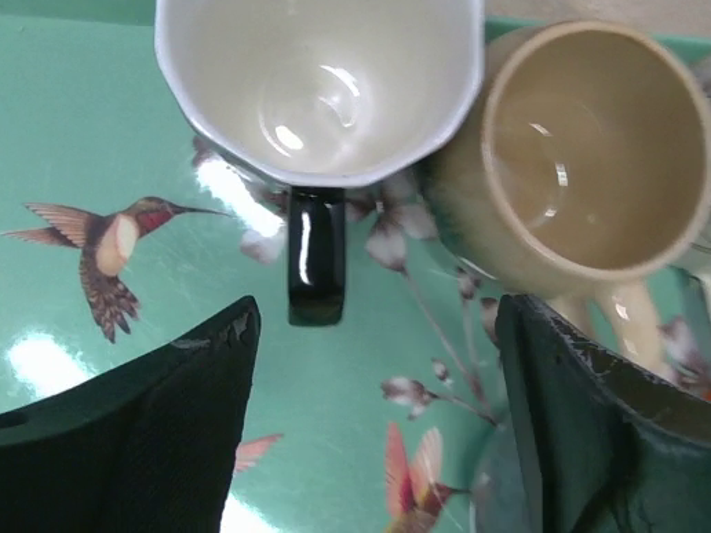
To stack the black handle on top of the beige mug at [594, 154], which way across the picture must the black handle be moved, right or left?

right

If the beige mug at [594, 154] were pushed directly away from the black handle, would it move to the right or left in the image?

right

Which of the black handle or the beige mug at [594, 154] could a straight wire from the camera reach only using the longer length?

the beige mug

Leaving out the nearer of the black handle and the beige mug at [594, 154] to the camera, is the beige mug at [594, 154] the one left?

yes

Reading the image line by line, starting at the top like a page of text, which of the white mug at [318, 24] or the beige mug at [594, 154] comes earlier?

the white mug

